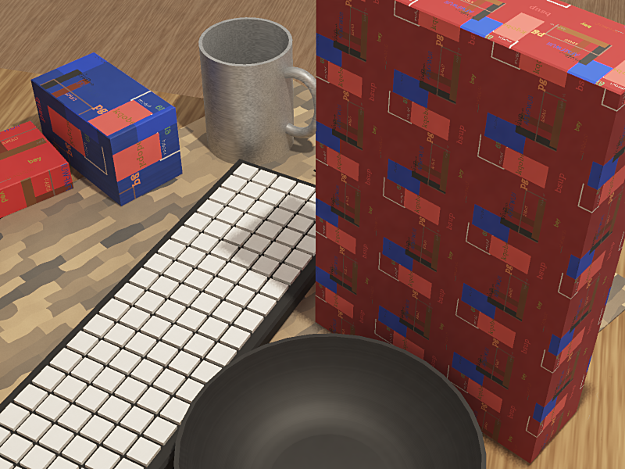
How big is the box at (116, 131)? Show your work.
Physical size ≈ 14.7 cm
Edges: (45, 73), (173, 177)
Size in pixels = √((173 − 45)² + (177 − 73)²) = 165 px
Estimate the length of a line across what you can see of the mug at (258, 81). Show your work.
Physical size ≈ 13.2 cm
Edges: (253, 17), (265, 163)
Size in pixels = √((265 − 253)² + (163 − 17)²) = 146 px
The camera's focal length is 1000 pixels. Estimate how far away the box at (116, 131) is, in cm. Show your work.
Depth = focal length × physical size ÷ size in pixels = 1000 × 14.7 ÷ 165 = 89.1 cm
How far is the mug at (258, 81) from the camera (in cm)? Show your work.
Depth = focal length × physical size ÷ size in pixels = 1000 × 13.2 ÷ 146 = 90.4 cm
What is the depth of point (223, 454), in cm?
65.2
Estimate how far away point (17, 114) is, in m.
0.970
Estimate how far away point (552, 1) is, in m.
0.534
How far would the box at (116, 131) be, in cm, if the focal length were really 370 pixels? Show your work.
Depth = focal length × physical size ÷ size in pixels = 370 × 14.7 ÷ 165 = 33.0 cm
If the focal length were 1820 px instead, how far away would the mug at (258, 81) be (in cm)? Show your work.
Depth = focal length × physical size ÷ size in pixels = 1820 × 13.2 ÷ 146 = 164.5 cm
